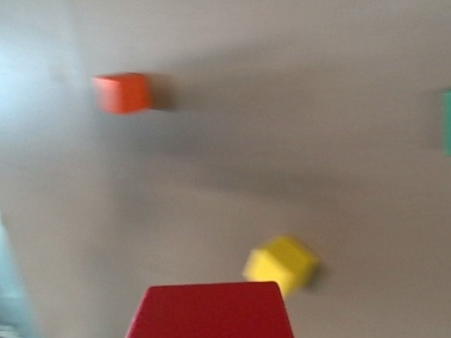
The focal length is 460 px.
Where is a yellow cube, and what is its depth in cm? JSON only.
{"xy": [284, 262], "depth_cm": 52.4}
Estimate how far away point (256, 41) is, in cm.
48.9
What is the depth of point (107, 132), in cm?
76.2
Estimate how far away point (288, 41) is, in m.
0.462
